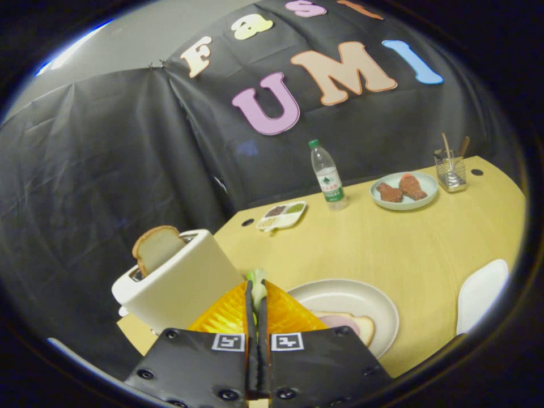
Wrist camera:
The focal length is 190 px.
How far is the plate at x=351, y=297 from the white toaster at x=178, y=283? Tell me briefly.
It comes to 0.268 m.
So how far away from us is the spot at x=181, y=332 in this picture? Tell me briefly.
Roughly 0.057 m from the viewpoint.
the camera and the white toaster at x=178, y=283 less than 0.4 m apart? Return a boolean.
true
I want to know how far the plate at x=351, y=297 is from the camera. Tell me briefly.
That's 0.232 m.
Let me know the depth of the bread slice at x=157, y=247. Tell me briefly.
Estimated at 0.255 m.
